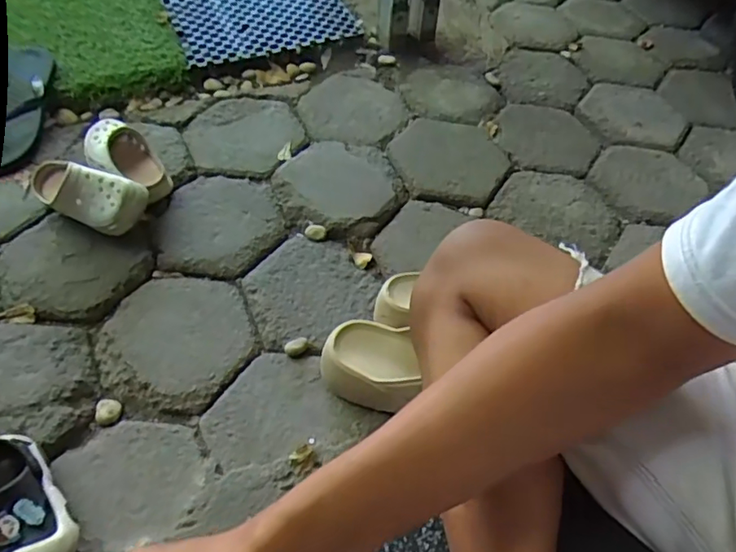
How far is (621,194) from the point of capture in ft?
3.069

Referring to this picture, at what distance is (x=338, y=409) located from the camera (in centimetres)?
67.3

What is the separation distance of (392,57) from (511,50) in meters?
0.265

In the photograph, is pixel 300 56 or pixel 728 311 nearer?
pixel 728 311

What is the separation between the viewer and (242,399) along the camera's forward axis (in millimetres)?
678

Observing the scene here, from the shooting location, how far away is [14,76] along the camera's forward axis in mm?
930

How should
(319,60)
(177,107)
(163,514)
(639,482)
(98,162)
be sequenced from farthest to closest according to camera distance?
(319,60), (177,107), (98,162), (163,514), (639,482)

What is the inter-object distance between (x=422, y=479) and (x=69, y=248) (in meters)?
0.673

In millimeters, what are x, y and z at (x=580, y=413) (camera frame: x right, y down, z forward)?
(125, 81, 332)

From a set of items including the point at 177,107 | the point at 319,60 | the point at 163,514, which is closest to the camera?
the point at 163,514

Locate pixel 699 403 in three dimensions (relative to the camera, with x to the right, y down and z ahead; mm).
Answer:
(220, 84, 372)

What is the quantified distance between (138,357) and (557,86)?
0.917m

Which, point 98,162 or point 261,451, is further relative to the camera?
point 98,162

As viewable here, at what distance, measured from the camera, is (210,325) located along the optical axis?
2.431 feet

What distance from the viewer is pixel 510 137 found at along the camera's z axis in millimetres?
1007

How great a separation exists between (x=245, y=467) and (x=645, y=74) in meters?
1.122

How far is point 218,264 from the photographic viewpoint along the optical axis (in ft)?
2.627

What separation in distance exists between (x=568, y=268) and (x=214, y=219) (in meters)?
0.560

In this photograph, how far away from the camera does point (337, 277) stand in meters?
0.803

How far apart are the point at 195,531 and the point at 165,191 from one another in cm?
49.5

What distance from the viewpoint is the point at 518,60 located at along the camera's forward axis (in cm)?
116.6

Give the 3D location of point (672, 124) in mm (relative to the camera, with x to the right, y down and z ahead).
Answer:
(585, -290, 1080)

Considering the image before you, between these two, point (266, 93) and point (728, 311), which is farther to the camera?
point (266, 93)
